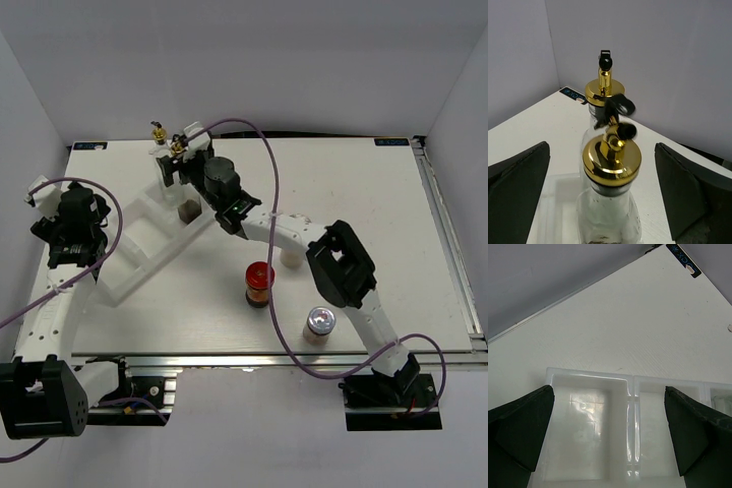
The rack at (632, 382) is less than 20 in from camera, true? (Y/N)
Y
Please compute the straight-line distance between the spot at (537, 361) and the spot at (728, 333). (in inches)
16.8 in
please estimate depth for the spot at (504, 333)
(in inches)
13.4 in
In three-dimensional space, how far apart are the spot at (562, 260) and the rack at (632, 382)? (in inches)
9.4 in
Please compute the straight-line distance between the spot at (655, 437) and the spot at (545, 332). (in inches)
10.5 in
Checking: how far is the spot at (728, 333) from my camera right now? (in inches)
18.2 in
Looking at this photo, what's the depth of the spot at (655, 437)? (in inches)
13.7 in
